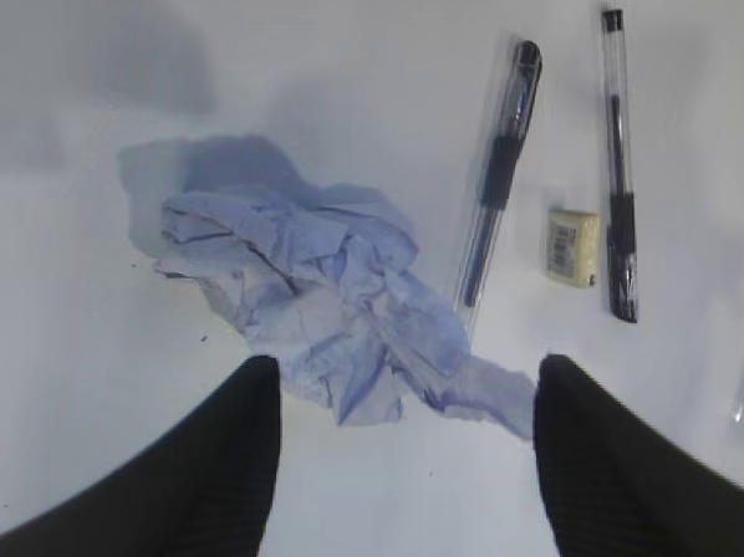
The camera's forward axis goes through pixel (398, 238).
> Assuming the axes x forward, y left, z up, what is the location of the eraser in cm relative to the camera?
(26.7, -7.5, -0.4)
